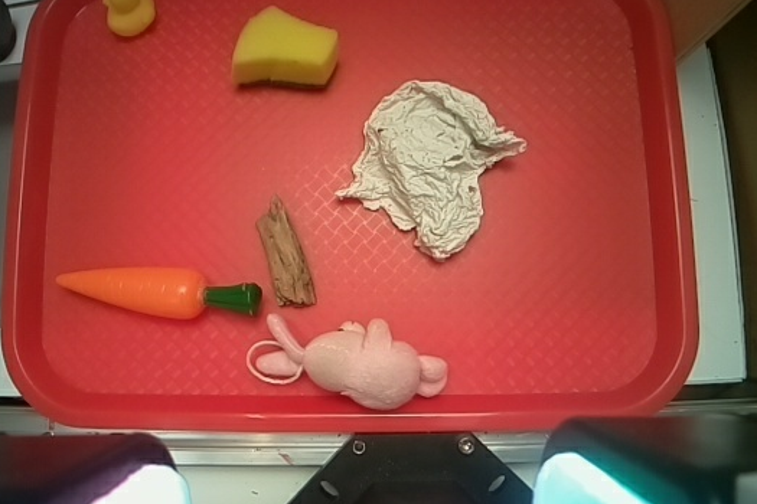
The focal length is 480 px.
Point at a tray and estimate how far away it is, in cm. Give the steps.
Pixel: (150, 163)
Endpoints: (12, 185), (685, 185)
Apparent size = 685 − 12 = 673 px
Physical size ≈ 40.6 cm
Depth = focal length × physical size / apparent size = 480 × 40.6 / 673 = 29.0 cm
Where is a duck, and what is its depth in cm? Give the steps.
Pixel: (131, 7)
Endpoints: (108, 8), (155, 8)
Apparent size = 155 − 108 = 47 px
Physical size ≈ 3.0 cm
Depth = focal length × physical size / apparent size = 480 × 3.0 / 47 = 30.6 cm
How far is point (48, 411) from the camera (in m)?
0.266
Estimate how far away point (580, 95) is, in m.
0.290
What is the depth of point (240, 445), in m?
0.279
